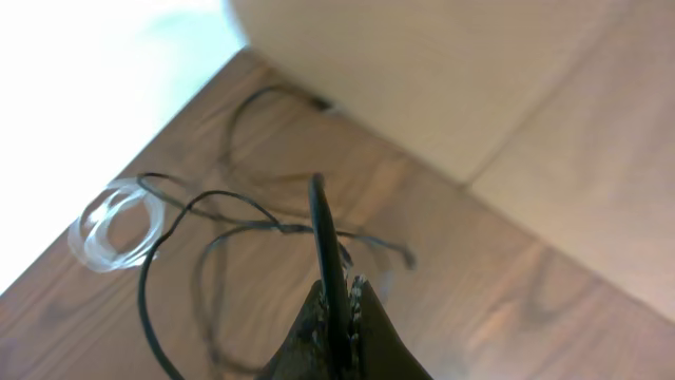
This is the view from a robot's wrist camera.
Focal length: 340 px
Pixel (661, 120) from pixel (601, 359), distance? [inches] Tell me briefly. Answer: I'd say 11.9 inches.
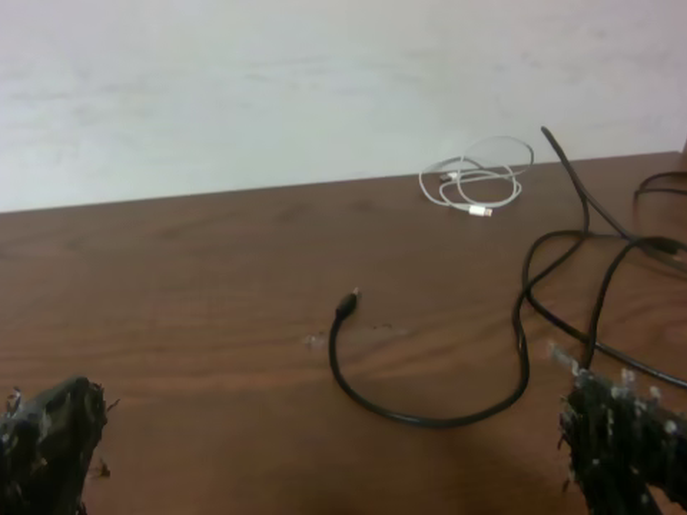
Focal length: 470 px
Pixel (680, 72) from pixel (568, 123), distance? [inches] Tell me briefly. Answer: I'd say 5.8 inches.
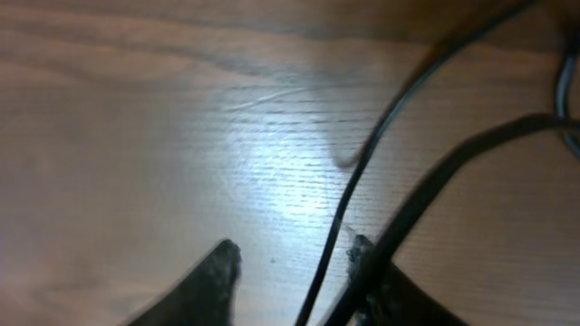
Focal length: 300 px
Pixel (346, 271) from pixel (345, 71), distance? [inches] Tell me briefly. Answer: I'd say 5.4 inches.
